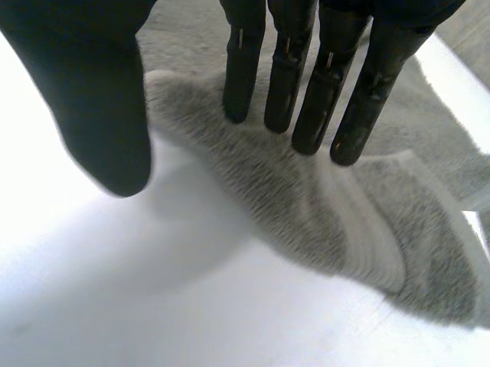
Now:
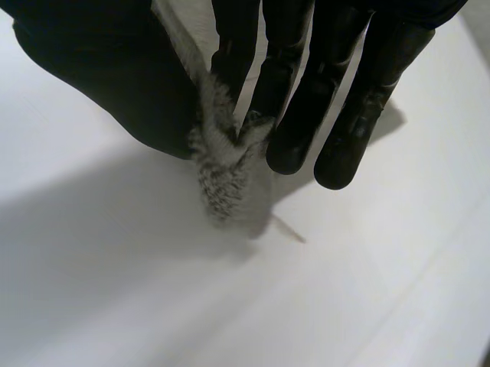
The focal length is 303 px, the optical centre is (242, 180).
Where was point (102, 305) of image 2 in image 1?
out of view
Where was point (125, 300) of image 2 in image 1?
out of view
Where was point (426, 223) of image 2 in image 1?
out of view
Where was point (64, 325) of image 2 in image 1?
out of view
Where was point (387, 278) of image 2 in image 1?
out of view
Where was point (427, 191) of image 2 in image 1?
out of view
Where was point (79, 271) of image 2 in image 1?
out of view
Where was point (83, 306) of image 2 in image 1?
out of view
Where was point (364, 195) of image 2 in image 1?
out of view
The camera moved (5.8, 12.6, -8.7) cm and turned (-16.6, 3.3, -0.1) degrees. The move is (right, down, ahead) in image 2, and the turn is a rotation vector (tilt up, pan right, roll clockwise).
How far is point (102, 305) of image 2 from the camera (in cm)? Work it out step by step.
Match in image 1: out of view, so can't triangulate
Estimated depth: about 21.6 cm
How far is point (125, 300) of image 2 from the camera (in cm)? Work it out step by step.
Match in image 1: out of view, so can't triangulate
Estimated depth: about 22.1 cm
